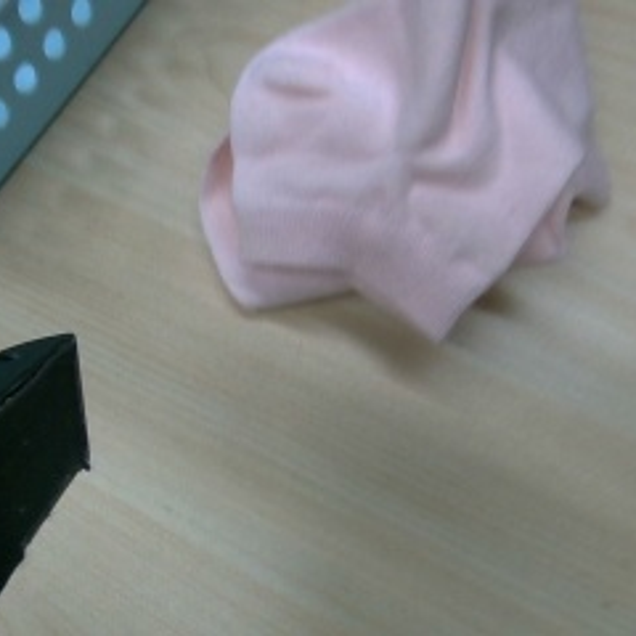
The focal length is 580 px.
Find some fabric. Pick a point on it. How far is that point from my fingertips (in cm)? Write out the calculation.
Where the fingertips would meet: at (357, 351), depth ~ 11.2 cm
Fabric: at (404, 165), depth ~ 14.6 cm
Ahead = object depth - fingertip depth = 14.6 - 11.2 = 3.4 cm
Right of the fingertips ~ 1.5 cm
Down from the fingertips ~ -4.5 cm
Straight-line distance = sqrt(ahead**2 + right**2 + down**2) = sqrt(3.4**2 + 1.5**2 + (-4.5)**2) = 5.8 cm
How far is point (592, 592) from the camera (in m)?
0.152
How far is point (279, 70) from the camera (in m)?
0.159
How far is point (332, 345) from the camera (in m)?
0.175
